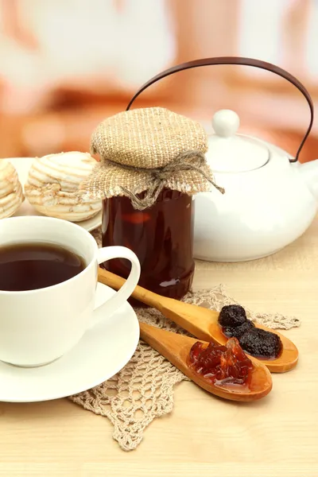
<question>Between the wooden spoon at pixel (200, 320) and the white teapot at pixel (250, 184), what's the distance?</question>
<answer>About 16.0 cm</answer>
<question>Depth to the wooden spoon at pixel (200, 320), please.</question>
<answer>About 80.6 cm</answer>
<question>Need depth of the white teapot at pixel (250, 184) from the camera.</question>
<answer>About 90.1 cm</answer>
